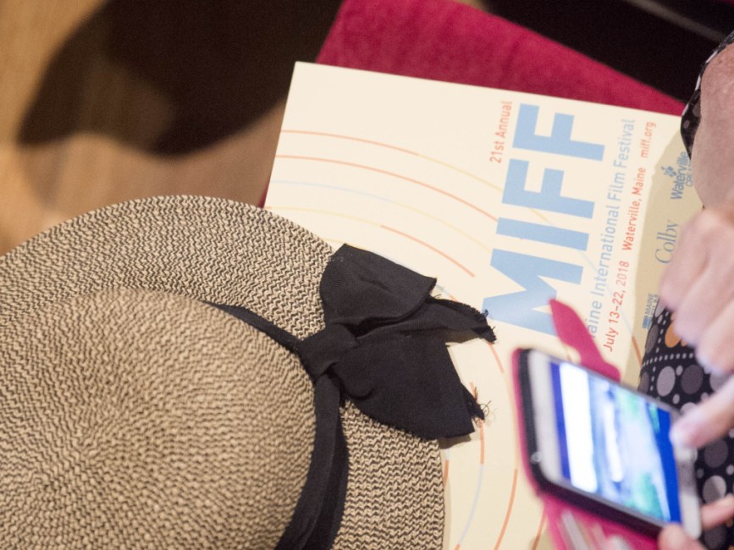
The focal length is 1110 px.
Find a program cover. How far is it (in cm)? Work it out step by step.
Position in the image: (491, 233)
Edges: (380, 74), (629, 382)
Size in the image = √((629 - 380)² + (382 - 74)²) = 396 px
Actual size ≈ 27.6 cm
Distance from the camera = focal length × actual size / size in the image = 1110 × 27.6 / 396 = 77.4 cm
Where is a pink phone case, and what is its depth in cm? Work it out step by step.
Position in the image: (557, 509)
Edges: (557, 301), (588, 547)
Size in the image = √((588 - 557)² + (547 - 301)²) = 248 px
Actual size ≈ 14.5 cm
Distance from the camera = focal length × actual size / size in the image = 1110 × 14.5 / 248 = 64.9 cm
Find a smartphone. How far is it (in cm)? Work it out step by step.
Position in the image: (606, 447)
Edges: (517, 365), (699, 530)
Size in the image = √((699 - 517)² + (530 - 365)²) = 246 px
Actual size ≈ 13.2 cm
Distance from the camera = focal length × actual size / size in the image = 1110 × 13.2 / 246 = 59.6 cm
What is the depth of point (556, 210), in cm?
76.9
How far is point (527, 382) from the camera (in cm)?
58.5
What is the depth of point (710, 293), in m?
0.52
